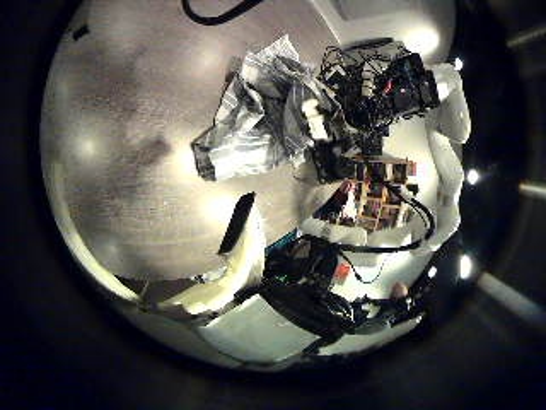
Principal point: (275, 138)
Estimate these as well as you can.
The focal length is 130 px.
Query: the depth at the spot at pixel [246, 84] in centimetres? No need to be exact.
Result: 21 centimetres
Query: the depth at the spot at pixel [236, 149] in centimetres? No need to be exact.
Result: 17 centimetres
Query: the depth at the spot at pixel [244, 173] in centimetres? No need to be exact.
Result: 19 centimetres
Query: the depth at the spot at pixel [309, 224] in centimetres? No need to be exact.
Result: 53 centimetres
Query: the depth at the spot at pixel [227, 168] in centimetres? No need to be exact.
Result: 16 centimetres
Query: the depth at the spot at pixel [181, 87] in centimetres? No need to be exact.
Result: 16 centimetres
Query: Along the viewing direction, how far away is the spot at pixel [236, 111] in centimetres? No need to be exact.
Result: 22 centimetres
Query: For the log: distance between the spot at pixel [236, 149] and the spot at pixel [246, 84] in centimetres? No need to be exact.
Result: 12 centimetres
